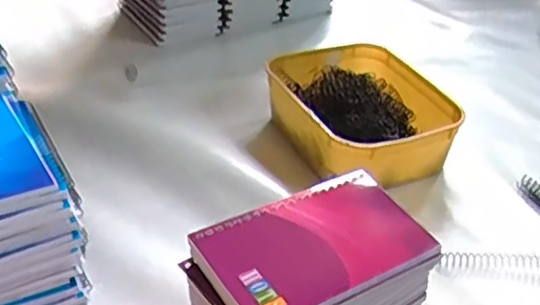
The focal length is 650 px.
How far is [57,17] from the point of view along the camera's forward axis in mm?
970

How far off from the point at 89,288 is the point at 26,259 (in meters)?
0.066

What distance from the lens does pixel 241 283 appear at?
1.154ft

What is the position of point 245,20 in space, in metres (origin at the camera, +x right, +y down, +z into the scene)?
(-0.033, -0.188, 0.952)

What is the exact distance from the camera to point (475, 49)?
38.86 inches

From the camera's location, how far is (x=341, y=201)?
0.407 m

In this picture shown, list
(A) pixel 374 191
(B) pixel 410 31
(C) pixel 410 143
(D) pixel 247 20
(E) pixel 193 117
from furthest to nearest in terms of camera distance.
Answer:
(B) pixel 410 31
(D) pixel 247 20
(E) pixel 193 117
(C) pixel 410 143
(A) pixel 374 191

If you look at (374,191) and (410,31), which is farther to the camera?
(410,31)

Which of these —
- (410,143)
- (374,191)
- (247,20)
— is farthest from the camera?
(247,20)

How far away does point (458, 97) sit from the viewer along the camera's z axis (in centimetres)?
84.9

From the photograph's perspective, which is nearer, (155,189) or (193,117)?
(155,189)

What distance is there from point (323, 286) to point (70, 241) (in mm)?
226

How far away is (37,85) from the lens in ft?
2.582

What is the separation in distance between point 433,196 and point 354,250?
302 mm

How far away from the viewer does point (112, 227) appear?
600mm

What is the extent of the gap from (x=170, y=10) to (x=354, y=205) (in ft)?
1.818

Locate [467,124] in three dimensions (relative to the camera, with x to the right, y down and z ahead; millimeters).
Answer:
(247, -35, 800)

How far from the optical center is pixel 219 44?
3.085 feet

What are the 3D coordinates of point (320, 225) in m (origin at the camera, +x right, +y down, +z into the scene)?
(0.031, 0.044, 0.391)

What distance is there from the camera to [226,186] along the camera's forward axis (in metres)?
0.640

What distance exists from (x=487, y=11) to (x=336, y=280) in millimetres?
846

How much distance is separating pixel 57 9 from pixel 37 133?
0.522 m

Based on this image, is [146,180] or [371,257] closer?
[371,257]
